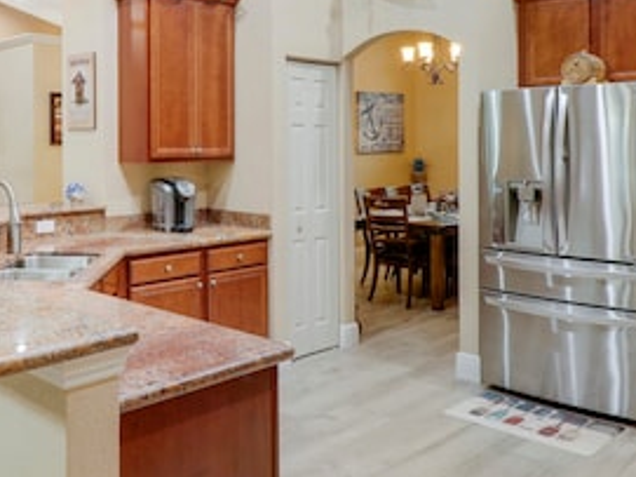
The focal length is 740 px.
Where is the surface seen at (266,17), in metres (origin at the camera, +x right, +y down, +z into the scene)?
(-0.34, -1.46, 4.77)

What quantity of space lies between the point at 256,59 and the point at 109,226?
147 centimetres

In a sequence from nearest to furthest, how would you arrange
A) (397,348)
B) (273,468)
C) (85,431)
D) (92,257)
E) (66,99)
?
1. (85,431)
2. (273,468)
3. (92,257)
4. (66,99)
5. (397,348)

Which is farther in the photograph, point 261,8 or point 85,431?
point 261,8

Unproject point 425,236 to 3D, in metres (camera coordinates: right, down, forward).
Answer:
(0.95, -0.05, 6.97)

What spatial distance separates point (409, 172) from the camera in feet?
34.4

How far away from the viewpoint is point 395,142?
1022 cm

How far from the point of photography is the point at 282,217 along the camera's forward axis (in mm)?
4989

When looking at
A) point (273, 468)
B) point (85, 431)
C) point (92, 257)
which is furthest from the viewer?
point (92, 257)

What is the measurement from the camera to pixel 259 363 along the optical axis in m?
1.90

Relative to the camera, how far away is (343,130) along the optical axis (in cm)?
542

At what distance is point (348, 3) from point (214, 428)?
401cm

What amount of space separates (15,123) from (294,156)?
5.35 metres

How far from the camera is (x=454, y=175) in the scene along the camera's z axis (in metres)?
10.4

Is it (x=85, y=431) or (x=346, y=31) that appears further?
(x=346, y=31)

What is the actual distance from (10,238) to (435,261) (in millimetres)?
4120

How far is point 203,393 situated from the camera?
6.00 ft

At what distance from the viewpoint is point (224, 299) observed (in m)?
4.61

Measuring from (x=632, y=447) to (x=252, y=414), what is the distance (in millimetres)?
2722

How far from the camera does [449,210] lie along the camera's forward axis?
7.46 meters

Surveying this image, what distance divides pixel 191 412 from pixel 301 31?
3.64 m

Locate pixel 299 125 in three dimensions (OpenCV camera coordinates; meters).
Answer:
(-0.14, -0.78, 5.07)

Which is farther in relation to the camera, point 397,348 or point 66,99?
point 397,348
